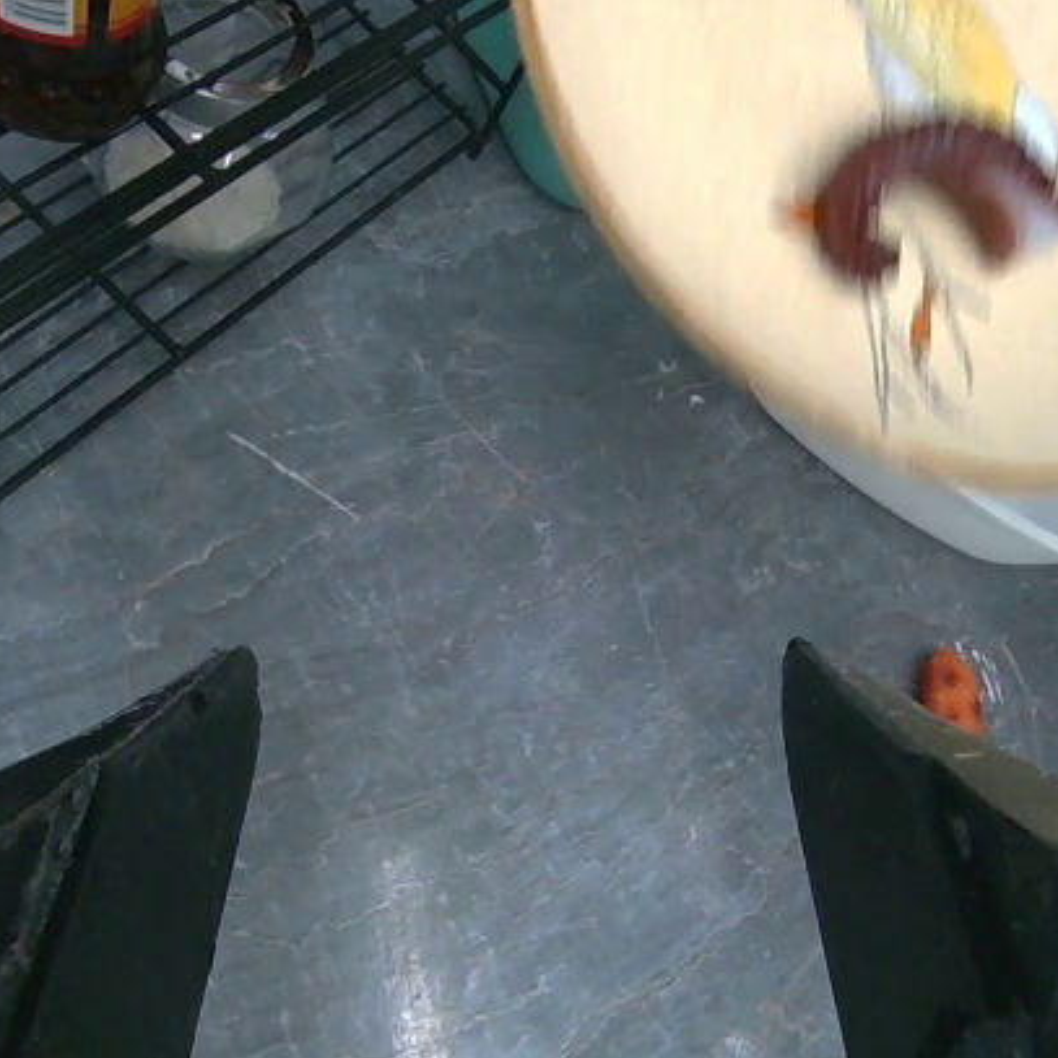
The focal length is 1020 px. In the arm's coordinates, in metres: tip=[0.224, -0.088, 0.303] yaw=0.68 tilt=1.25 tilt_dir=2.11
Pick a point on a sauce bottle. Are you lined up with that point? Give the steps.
Sauce bottle: at (40, 3)
Where the gripper would land if it went straight down: (235, 828)
Error right in the image ≈ -0.094 m
Error up in the image ≈ 0.186 m
Image right, in the arm's axes = (cos(yaw), sin(yaw)) = (cos(0.68), sin(0.68)) = (0.778, 0.629)
Image up, in the arm's axes = (-sin(yaw), cos(yaw)) = (-0.629, 0.778)
Move = error right * image right + error up * image up = -0.094 * (0.778, 0.629) + 0.186 * (-0.629, 0.778) = (-0.190, 0.086) m
New position = tip + move = (0.224, -0.088) + (-0.190, 0.086) = (0.034, -0.002) m
Length of the move = sqrt((-0.190)^2 + 0.086^2) = 0.209 m
Lined up (within 0.02 m)? 0.209 >= 0.02, so no
